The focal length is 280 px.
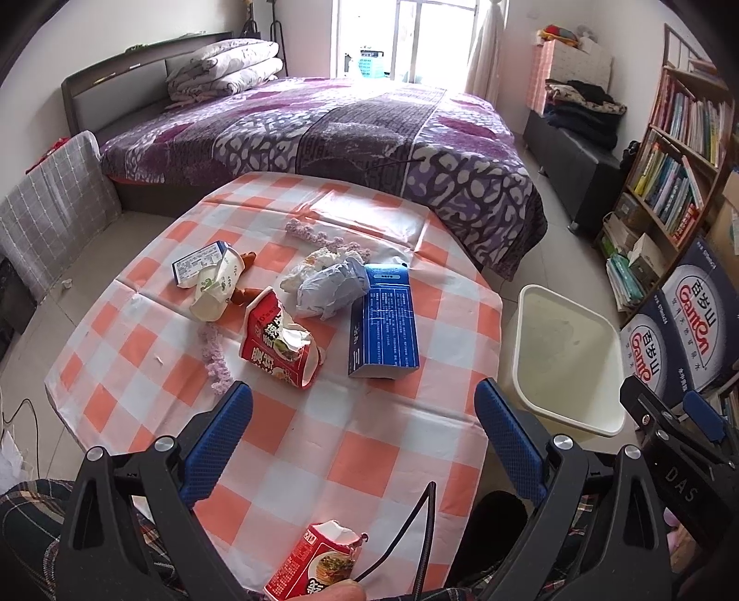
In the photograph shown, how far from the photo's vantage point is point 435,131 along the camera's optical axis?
621mm

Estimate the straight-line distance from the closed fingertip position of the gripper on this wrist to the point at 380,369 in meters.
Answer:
0.154

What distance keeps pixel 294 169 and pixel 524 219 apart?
549 mm

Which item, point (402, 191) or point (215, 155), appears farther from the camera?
point (215, 155)

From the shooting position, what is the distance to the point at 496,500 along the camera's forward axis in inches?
15.57

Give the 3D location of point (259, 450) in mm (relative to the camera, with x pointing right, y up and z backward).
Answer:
(-105, -144, -246)

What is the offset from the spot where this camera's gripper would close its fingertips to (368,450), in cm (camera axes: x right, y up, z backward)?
(0.5, -10.7, -12.5)

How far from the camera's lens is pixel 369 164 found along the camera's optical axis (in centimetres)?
56.5

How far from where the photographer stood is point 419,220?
0.509m

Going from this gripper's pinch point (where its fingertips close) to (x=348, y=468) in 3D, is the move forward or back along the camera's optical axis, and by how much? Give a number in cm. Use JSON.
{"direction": "forward", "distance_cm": 11.3}

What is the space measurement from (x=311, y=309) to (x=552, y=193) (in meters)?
1.639

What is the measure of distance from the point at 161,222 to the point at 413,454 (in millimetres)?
1225

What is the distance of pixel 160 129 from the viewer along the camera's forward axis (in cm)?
79.8

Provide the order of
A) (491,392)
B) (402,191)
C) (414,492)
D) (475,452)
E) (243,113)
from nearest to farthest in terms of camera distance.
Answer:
(491,392) → (414,492) → (475,452) → (402,191) → (243,113)

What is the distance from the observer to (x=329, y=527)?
177mm

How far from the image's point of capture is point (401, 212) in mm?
514

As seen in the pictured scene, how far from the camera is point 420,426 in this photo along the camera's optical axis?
27.4cm

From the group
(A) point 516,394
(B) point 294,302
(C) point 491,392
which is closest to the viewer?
(C) point 491,392

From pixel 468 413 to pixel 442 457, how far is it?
5.9 centimetres

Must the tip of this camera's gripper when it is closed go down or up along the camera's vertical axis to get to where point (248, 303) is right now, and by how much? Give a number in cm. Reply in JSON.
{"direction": "up", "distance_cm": 3.8}

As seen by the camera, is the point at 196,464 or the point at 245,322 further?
the point at 245,322

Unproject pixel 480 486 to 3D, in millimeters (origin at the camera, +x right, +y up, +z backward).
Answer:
(227, -353, -443)

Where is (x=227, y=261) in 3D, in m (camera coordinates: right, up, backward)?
(-0.173, 0.056, -0.329)

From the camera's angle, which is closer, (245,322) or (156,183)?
(245,322)

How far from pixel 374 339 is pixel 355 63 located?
4.373 metres

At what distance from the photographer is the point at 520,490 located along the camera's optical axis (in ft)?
0.216

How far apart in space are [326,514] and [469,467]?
15.1cm
